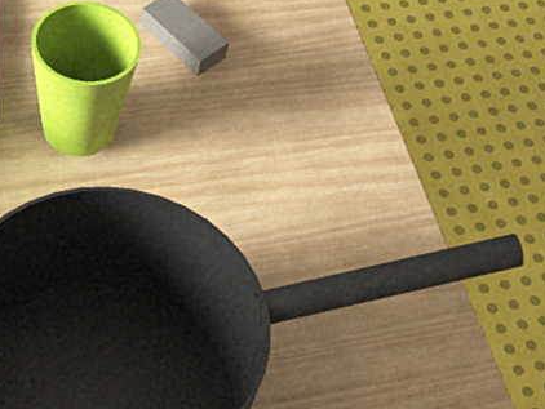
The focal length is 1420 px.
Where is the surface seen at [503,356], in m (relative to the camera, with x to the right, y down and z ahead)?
(0.319, 0.211, 1.980)

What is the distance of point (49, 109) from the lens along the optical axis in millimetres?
1023

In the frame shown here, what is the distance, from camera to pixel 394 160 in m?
1.116

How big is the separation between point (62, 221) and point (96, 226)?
0.084 feet

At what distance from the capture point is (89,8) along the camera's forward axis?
102.3 cm

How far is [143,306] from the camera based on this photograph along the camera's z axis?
99.8 centimetres

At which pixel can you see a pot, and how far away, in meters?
[128,351], 0.976 meters

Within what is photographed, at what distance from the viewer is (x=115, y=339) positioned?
979 millimetres

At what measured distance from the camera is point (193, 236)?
0.931 m

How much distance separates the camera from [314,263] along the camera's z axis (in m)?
1.048

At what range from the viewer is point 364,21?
229.2cm

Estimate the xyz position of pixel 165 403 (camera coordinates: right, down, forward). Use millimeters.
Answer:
(-72, 135, 959)
